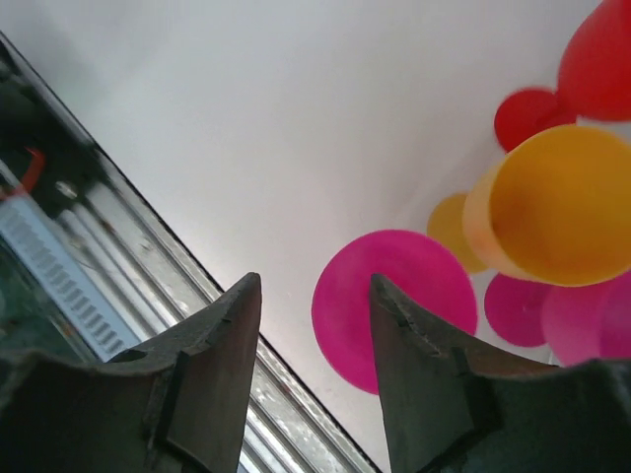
Measure the straight-line distance from the spot at pixel 364,193 to the spot at pixel 441,296. (Unit: metres) 0.186
Depth to the spot at pixel 441,296, please. (Unit: metres) 0.193
depth from camera for the spot at pixel 510,88
(Unit: metres) 0.364
Depth to the spot at pixel 364,193, please. (Unit: metres) 0.364
If you measured from the camera, would the spot at pixel 577,424 or the spot at pixel 161,87 be closer? spot at pixel 577,424
